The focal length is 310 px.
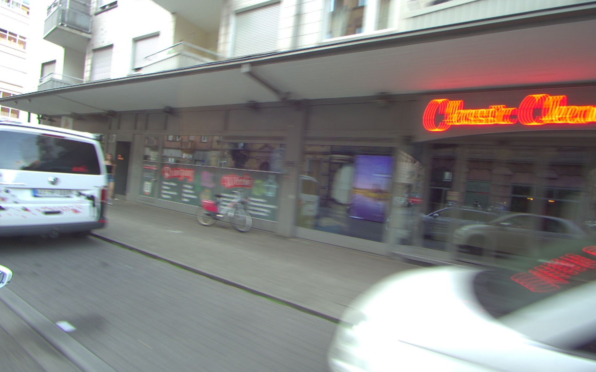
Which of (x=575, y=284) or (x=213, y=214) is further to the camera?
(x=213, y=214)

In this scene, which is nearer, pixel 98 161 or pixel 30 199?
pixel 30 199

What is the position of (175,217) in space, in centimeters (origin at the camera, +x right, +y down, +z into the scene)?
(-377, 68, 928)

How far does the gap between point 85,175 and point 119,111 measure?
8.09 m

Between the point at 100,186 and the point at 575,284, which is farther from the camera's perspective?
the point at 100,186

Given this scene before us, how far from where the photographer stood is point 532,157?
30.3ft

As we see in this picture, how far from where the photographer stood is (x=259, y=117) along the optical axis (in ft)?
27.8

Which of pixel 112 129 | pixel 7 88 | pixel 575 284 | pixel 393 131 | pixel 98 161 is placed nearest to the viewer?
pixel 575 284

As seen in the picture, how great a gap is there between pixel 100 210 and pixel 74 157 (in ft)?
3.45

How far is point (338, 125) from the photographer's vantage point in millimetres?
7212

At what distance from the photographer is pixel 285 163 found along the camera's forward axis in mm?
7845

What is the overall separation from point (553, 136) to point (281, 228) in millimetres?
5710

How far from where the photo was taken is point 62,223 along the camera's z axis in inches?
201

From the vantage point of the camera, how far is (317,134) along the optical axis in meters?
7.45

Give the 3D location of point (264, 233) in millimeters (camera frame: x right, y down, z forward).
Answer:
(-938, 991, 8103)

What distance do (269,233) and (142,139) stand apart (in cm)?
657

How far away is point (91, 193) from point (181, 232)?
2.15 m

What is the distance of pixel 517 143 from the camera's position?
228 inches

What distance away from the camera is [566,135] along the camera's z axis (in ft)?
16.5

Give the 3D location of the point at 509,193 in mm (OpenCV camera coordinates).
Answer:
(9707, -15, 14117)

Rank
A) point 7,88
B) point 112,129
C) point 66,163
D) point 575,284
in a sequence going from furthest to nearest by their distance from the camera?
1. point 7,88
2. point 112,129
3. point 66,163
4. point 575,284

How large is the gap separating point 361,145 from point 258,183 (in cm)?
302

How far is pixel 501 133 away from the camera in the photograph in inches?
213
